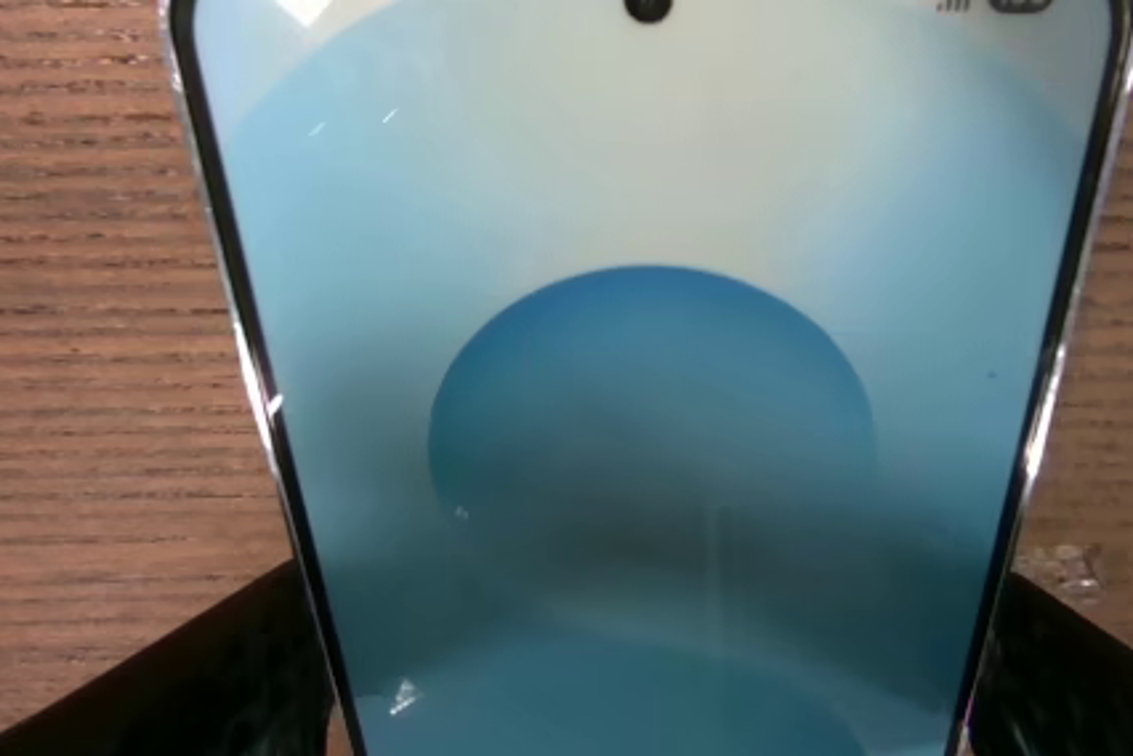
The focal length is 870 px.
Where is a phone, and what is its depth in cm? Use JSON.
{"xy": [650, 169], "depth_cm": 6.7}
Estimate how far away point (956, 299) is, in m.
0.072
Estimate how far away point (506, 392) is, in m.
0.076
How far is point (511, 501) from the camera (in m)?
0.081
